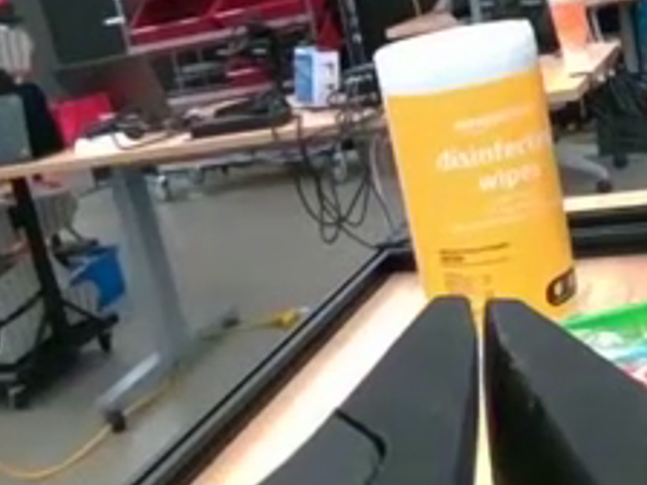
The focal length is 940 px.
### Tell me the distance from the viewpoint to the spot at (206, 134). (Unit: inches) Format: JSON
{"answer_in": 96.5}

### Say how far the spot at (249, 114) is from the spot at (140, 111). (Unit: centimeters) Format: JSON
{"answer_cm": 54.3}

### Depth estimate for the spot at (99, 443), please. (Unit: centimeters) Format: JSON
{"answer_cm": 268.9}

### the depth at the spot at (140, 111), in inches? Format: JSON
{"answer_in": 112.1}

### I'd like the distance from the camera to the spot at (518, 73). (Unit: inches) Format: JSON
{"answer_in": 22.6}

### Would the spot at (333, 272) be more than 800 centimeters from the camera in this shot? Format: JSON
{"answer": false}

